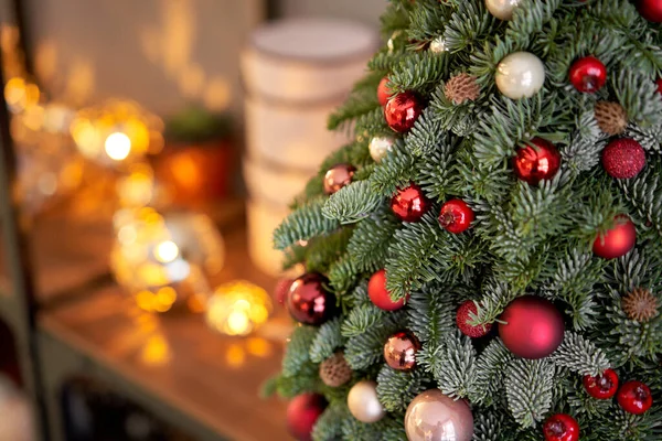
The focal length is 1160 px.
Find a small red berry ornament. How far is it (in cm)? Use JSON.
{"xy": [616, 239], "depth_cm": 67.9}
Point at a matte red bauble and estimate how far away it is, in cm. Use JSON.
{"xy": [531, 327], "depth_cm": 70.1}
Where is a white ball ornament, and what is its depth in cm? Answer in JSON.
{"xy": [520, 75], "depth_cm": 66.9}
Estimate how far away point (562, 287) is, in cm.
70.3
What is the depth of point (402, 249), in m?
0.735
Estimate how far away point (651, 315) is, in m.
0.699
